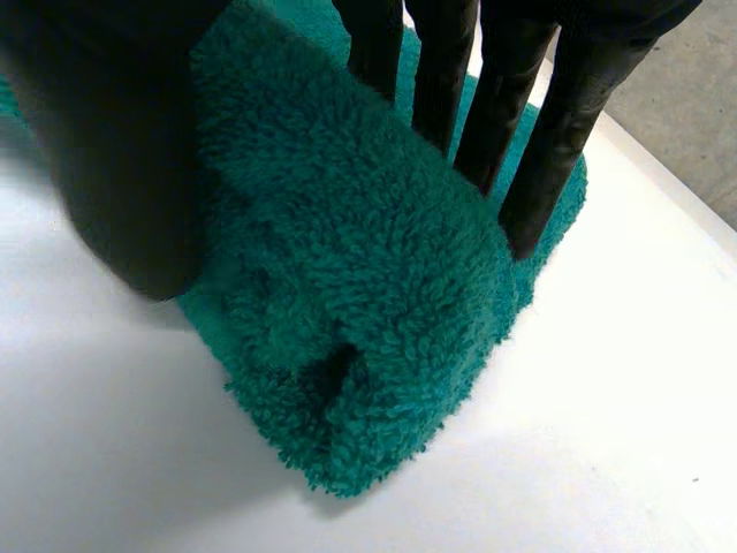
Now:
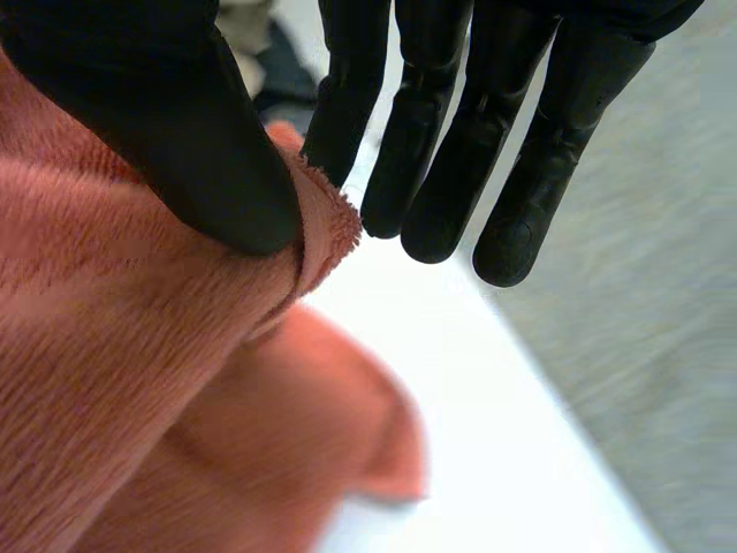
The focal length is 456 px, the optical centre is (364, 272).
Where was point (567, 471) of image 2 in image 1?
[735, 240]
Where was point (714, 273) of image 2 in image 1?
out of view
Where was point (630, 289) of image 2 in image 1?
out of view
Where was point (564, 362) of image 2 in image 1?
[721, 153]
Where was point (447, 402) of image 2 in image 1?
[638, 182]
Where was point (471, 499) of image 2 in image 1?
[682, 238]
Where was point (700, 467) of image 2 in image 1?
out of view
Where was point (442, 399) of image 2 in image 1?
[634, 179]
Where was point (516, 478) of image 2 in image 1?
[704, 234]
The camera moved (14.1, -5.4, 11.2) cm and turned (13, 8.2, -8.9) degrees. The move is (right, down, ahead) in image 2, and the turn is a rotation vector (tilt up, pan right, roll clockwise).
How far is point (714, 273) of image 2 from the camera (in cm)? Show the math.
Match in image 1: out of view, so can't triangulate
Depth ≈ 46.2 cm
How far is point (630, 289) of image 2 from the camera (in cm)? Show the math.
Match in image 1: out of view, so can't triangulate
Depth ≈ 51.2 cm
